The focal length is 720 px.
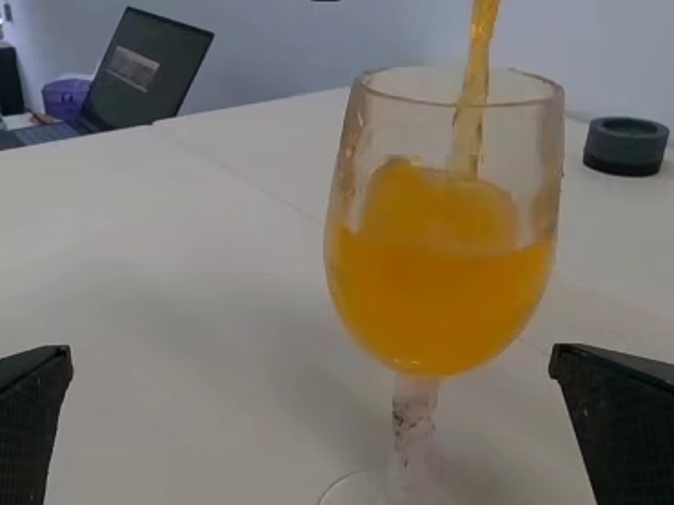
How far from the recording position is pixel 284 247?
49.7 cm

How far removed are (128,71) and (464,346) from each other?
1034 millimetres

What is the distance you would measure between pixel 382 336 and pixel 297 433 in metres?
0.11

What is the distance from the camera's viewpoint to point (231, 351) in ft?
1.25

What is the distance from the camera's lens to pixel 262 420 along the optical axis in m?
0.33

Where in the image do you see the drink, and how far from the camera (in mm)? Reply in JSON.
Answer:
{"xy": [440, 273], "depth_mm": 212}

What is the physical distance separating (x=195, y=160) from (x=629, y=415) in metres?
0.61

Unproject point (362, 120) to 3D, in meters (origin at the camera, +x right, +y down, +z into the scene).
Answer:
(0.007, -0.038, 0.214)

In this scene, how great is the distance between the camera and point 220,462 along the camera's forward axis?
303mm

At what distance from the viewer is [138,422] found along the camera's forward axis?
0.32m

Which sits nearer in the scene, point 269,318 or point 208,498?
point 208,498

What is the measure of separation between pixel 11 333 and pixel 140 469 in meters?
0.14

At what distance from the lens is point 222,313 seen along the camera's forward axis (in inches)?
16.36

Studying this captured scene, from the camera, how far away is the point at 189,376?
0.36 metres

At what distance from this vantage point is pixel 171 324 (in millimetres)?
402

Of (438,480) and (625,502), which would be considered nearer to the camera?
(625,502)

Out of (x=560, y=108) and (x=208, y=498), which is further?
(x=208, y=498)

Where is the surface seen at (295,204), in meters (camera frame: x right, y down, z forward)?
(-0.035, -0.037, 0.572)
